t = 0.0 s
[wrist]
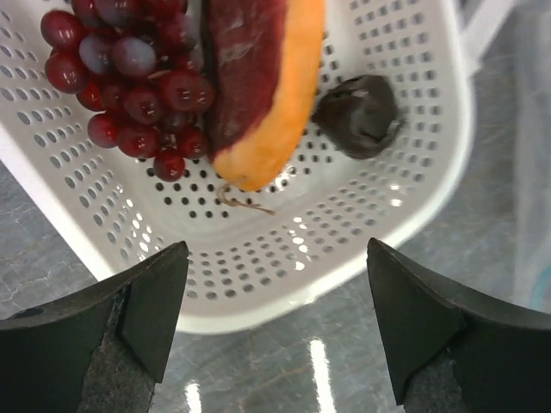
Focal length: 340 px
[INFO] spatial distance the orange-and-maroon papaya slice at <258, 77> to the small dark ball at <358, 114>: 7.0 cm
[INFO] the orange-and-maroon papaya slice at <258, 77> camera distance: 22.3 cm
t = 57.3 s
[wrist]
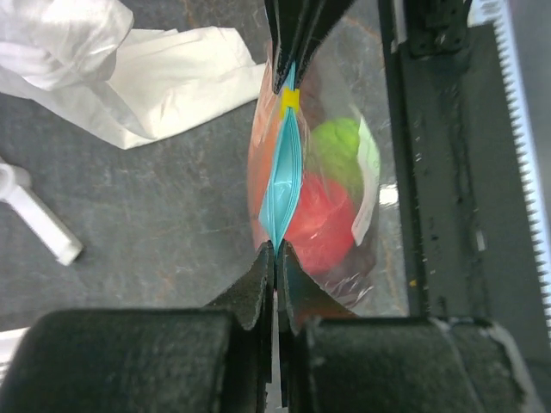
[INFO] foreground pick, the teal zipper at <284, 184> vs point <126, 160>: The teal zipper at <284, 184>
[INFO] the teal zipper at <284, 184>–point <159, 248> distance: 35.2 cm
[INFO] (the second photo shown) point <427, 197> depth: 38.9 cm
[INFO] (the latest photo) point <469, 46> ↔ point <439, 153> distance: 14.1 cm
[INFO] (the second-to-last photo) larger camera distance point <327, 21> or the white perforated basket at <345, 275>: Point <327, 21>
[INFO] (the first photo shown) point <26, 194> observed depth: 22.3 cm
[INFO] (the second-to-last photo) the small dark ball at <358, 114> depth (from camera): 22.2 cm
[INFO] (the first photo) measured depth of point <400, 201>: 23.0 cm
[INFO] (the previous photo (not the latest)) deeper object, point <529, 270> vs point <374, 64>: Point <529, 270>
